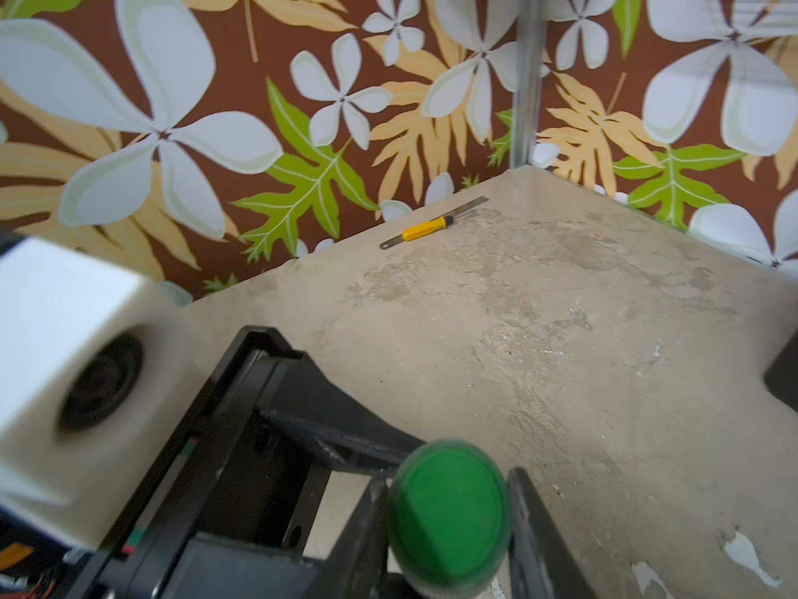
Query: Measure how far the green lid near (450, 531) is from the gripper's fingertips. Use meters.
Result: Estimated at 0.013 m.
